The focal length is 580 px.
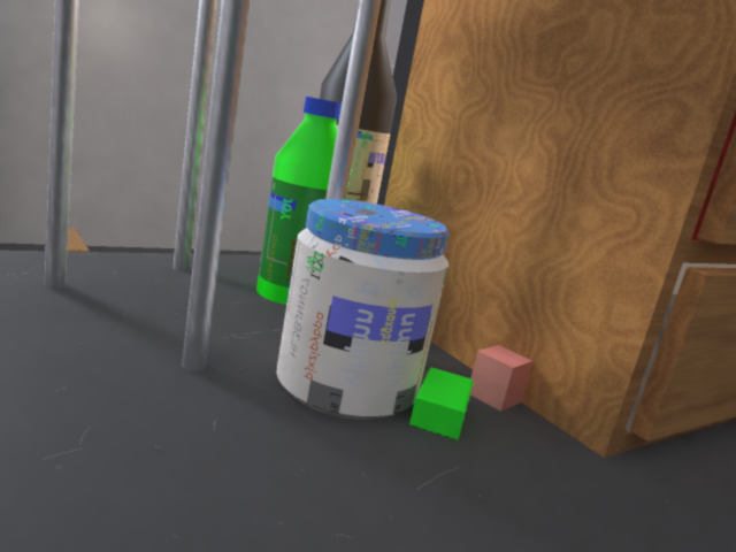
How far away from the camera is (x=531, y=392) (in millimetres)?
385

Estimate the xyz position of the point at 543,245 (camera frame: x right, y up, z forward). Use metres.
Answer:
(0.114, 0.020, 0.378)

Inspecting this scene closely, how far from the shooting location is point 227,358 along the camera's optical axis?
37.3 cm

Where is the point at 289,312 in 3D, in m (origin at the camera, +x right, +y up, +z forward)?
(-0.045, -0.021, 0.335)

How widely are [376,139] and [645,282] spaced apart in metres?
0.313

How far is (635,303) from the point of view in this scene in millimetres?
325

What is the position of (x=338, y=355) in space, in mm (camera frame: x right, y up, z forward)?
(-16, -43, 313)

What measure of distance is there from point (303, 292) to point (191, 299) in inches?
2.74

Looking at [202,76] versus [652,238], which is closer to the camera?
[652,238]

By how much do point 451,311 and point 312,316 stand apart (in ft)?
0.543

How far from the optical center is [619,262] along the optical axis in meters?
0.333

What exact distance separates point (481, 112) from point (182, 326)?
0.265 metres

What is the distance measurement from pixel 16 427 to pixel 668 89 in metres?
0.367

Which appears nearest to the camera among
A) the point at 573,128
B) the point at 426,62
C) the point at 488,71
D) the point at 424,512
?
the point at 424,512

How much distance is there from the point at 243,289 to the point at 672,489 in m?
0.351

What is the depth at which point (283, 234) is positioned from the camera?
1.563 feet

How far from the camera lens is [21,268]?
0.456 m

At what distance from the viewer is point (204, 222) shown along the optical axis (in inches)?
12.75

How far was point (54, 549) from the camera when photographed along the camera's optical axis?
20.5cm

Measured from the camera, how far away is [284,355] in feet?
1.110

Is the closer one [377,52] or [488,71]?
[488,71]

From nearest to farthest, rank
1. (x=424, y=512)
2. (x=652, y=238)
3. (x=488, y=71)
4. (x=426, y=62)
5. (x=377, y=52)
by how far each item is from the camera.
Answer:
(x=424, y=512) < (x=652, y=238) < (x=488, y=71) < (x=426, y=62) < (x=377, y=52)

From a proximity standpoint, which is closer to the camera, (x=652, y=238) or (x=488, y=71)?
(x=652, y=238)
